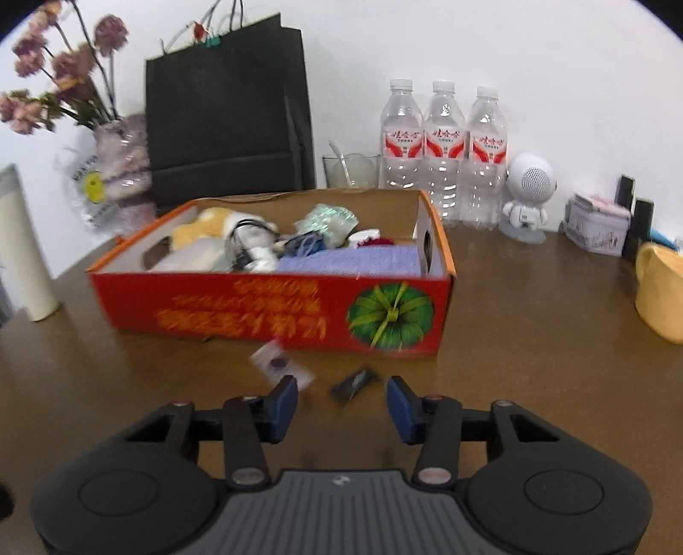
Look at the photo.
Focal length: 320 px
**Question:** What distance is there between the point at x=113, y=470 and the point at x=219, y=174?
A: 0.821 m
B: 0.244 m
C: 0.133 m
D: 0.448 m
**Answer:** D: 0.448 m

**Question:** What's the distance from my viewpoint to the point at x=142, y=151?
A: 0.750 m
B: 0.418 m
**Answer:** B: 0.418 m

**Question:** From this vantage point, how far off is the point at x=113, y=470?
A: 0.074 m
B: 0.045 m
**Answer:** B: 0.045 m

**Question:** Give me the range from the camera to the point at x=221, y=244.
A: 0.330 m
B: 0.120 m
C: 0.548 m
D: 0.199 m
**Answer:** A: 0.330 m

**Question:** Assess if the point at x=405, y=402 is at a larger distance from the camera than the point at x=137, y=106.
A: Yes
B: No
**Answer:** B: No

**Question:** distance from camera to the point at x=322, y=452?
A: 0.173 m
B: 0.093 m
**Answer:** A: 0.173 m

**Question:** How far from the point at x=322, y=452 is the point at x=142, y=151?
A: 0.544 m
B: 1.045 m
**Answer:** A: 0.544 m

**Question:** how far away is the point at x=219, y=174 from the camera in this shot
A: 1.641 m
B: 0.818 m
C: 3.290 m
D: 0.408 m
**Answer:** D: 0.408 m

